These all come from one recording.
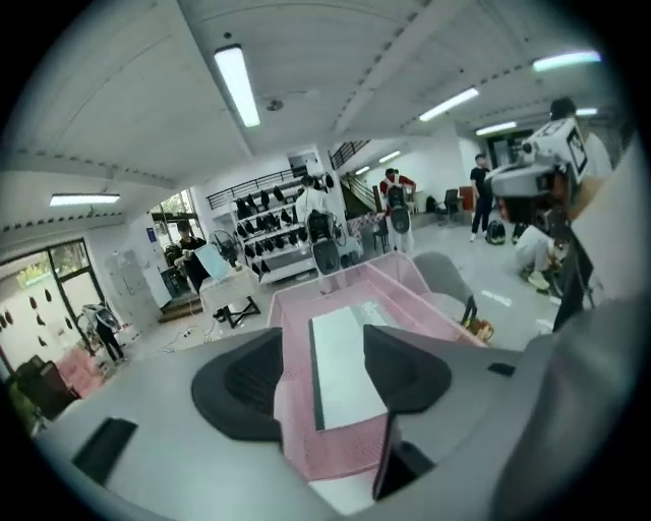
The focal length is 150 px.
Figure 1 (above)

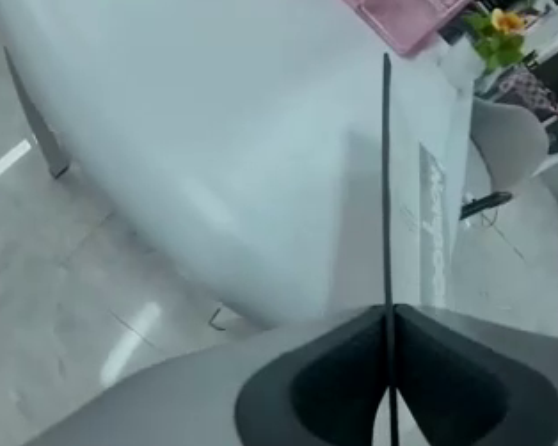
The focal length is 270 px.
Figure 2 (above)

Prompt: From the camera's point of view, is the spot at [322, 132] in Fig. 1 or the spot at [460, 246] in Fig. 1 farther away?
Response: The more distant is the spot at [322, 132] in Fig. 1.

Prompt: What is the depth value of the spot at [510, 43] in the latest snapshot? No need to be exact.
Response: Somewhere near 0.2 m.

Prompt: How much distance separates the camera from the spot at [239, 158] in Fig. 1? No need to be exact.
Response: Maybe 2.7 m.

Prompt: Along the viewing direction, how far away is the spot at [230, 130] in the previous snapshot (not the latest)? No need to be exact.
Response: About 1.8 m from the camera.

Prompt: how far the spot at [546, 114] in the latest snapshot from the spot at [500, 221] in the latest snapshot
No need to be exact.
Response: I'd say 1.5 m.

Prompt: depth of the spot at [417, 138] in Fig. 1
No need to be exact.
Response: It's roughly 3.8 m from the lens.

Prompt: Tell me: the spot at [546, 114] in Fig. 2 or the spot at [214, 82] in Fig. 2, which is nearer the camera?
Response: The spot at [214, 82] in Fig. 2, it seems.

